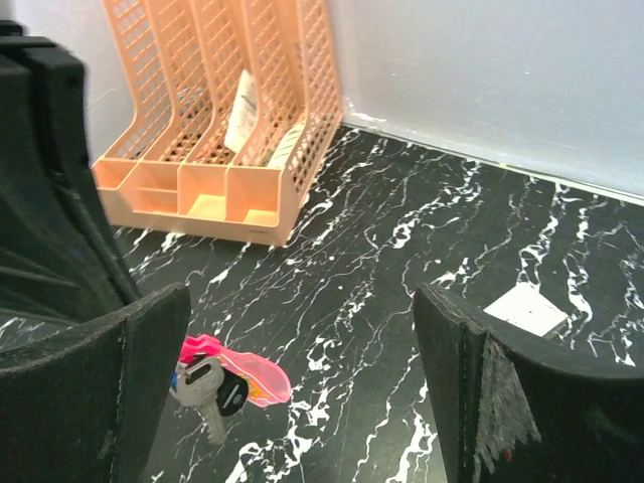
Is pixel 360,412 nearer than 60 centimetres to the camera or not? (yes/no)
Yes.
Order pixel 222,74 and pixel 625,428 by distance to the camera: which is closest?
Pixel 625,428.
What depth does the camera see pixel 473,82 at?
Approx. 54.8 centimetres.
